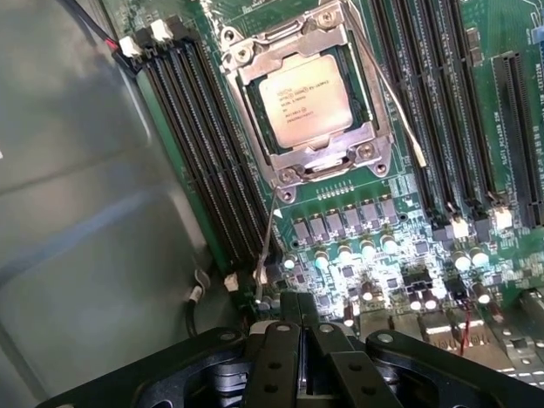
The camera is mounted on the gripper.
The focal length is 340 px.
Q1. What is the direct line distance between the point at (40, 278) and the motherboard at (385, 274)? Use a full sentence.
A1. As the crow flies, the point at (40, 278) to the motherboard at (385, 274) is 182 mm.

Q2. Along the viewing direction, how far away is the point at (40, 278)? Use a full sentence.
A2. From the lens, the point at (40, 278) is about 120 mm away.

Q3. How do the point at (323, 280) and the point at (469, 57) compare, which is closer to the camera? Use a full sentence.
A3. Out of the point at (323, 280) and the point at (469, 57), closest to the camera is the point at (469, 57).

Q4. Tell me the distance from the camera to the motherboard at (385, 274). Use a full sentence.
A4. The distance from the camera to the motherboard at (385, 274) is 215 mm.

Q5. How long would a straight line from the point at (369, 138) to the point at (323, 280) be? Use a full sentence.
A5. Between the point at (369, 138) and the point at (323, 280), the distance is 98 mm.

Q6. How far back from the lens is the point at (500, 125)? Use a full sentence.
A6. The range from the camera to the point at (500, 125) is 177 mm.

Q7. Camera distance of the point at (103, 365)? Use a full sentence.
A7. Measured from the camera, the point at (103, 365) is 136 mm away.

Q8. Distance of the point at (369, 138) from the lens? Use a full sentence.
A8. The z-distance from the camera to the point at (369, 138) is 182 mm.

